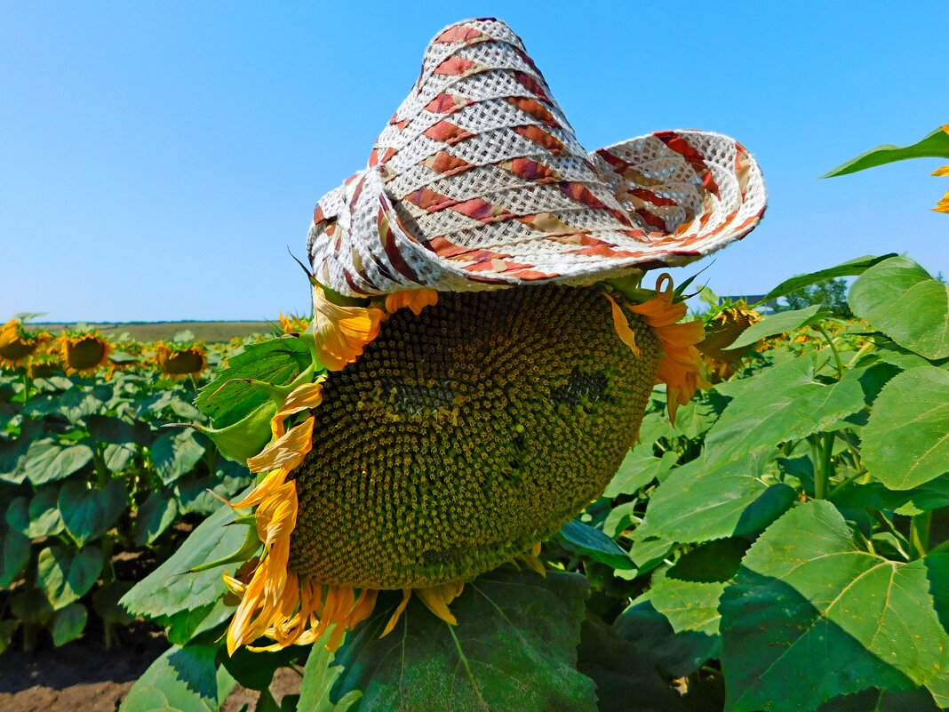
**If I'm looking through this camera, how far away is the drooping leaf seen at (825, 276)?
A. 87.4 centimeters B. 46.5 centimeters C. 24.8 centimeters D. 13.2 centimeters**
A

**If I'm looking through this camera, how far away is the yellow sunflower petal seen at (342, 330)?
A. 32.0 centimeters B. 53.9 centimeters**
B

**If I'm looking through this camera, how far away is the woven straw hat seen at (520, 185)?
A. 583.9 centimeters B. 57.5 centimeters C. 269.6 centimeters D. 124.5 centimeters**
B

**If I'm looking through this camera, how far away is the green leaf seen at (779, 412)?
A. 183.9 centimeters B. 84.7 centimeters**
B

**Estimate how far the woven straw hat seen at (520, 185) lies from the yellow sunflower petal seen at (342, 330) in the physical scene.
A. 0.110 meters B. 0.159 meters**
B

